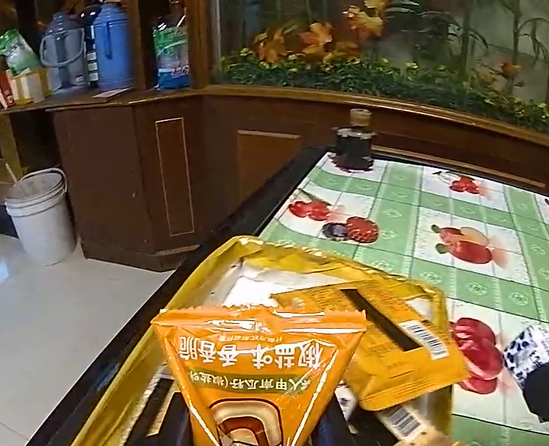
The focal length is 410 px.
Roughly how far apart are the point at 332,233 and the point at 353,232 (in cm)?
2.5

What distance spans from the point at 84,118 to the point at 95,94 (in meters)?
0.10

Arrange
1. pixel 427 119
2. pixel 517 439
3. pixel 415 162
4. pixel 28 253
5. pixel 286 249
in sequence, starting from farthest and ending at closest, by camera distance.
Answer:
1. pixel 28 253
2. pixel 427 119
3. pixel 415 162
4. pixel 286 249
5. pixel 517 439

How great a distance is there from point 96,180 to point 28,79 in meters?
0.60

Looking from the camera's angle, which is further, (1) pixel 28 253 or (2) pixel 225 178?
(1) pixel 28 253

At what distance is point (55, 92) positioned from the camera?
143.0 centimetres

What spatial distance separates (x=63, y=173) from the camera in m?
1.56

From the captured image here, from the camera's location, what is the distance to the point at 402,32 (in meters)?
1.18

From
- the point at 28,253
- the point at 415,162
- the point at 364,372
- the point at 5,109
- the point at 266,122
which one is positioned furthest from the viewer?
the point at 28,253

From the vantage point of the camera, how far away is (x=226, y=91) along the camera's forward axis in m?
1.37

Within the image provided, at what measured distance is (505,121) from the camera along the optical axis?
1.17m

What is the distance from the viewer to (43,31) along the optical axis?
5.421 feet

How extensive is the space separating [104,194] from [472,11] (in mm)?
1506

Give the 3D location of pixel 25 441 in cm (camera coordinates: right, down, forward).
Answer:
(-73.9, 61.1, 90.8)

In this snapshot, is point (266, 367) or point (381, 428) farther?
point (381, 428)

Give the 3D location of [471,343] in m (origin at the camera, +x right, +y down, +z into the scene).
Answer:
(0.168, 0.095, 0.304)

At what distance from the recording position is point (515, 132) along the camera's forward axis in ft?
3.68

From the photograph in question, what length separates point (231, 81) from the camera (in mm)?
1404

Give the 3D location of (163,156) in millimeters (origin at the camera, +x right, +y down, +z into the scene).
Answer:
(-403, -255, 1463)

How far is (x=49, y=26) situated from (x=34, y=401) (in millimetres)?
1401

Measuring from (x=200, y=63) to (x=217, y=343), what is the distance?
55.95 inches

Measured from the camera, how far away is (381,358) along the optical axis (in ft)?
0.59

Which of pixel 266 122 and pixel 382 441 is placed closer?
pixel 382 441
